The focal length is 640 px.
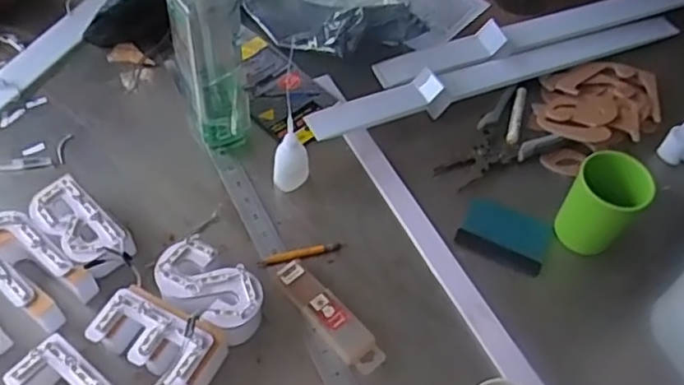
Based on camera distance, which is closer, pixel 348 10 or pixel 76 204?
pixel 76 204

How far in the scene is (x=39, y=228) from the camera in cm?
66.2

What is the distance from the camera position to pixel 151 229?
0.724 metres

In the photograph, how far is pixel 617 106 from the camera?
888 mm

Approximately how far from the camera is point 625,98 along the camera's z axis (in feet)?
2.945

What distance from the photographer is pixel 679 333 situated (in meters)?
0.648

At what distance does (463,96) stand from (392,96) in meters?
0.095

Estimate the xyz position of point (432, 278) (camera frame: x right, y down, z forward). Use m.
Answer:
(0.097, 0.092, 0.691)

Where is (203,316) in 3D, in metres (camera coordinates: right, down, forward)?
(-0.132, 0.118, 0.617)

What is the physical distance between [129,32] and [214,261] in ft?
1.379

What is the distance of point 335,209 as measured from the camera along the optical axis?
75.8 centimetres

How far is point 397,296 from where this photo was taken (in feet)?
2.226

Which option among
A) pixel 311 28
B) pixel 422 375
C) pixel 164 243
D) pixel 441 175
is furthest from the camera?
pixel 311 28

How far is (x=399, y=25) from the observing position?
0.908 m

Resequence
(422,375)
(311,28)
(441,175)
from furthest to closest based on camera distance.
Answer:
(311,28), (441,175), (422,375)

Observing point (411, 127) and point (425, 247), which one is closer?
point (425, 247)

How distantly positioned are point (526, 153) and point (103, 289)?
0.529m

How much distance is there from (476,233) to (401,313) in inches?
5.59

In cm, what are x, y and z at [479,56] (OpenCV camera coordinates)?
(18.8, -18.6, 88.1)

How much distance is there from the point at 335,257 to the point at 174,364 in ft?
0.692

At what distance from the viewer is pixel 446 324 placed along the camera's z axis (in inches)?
25.90

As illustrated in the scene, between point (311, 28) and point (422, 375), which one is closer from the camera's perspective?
point (422, 375)

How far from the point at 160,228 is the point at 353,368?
0.269 metres
